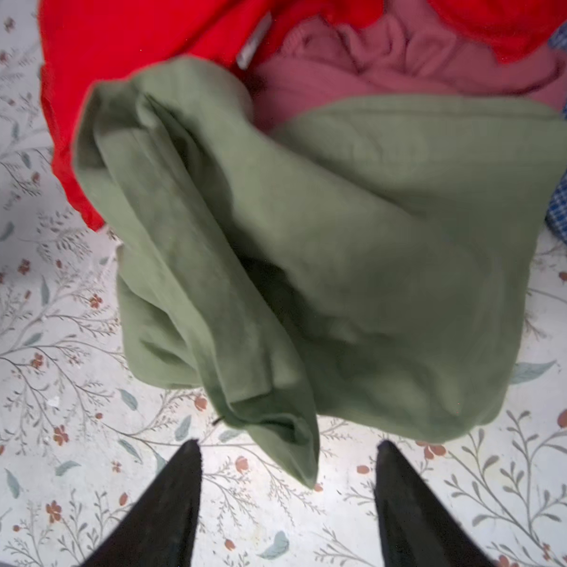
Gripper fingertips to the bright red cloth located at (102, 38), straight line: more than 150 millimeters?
yes
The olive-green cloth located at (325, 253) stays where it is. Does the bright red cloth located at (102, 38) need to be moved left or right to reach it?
right
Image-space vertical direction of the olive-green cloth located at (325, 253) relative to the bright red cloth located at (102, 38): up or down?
down
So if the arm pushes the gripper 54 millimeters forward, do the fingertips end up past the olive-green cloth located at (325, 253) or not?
no
